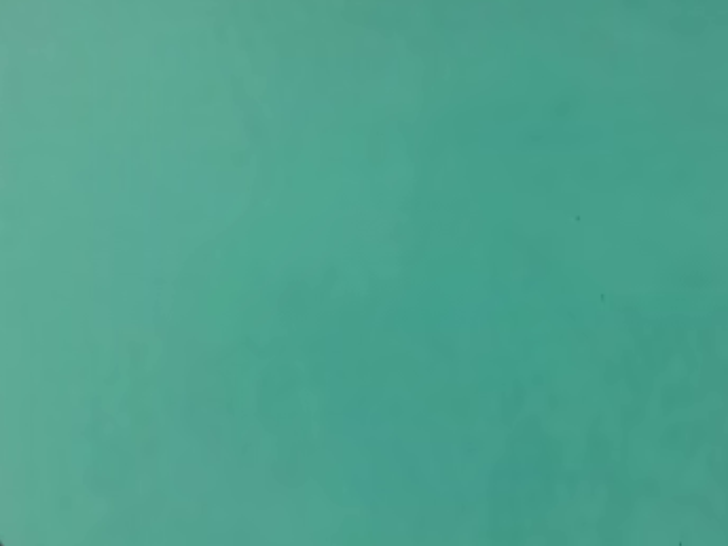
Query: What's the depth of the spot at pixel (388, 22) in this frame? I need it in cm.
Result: 48.5cm.
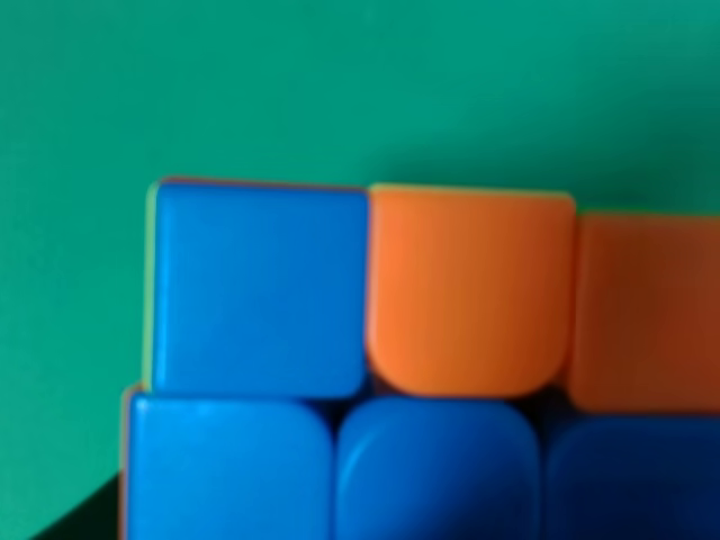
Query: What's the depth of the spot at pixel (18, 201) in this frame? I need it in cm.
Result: 18.5cm.
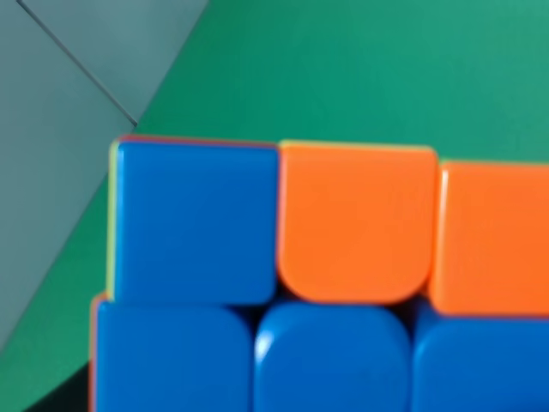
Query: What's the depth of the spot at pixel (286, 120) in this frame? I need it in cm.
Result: 50.0cm.
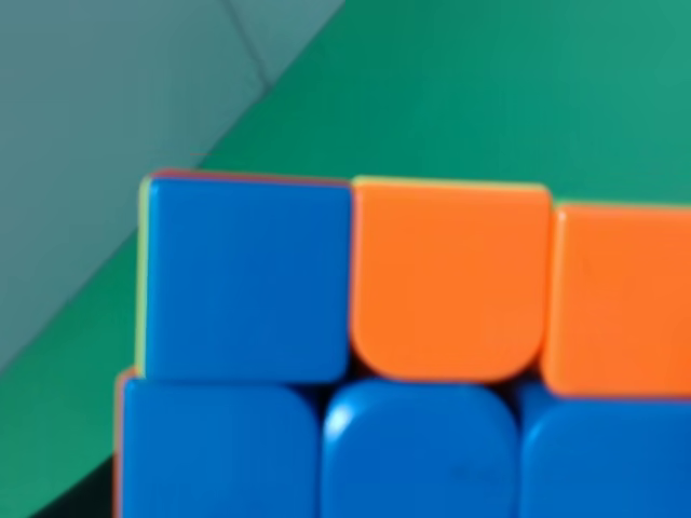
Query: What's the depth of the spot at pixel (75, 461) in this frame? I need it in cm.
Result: 43.8cm.
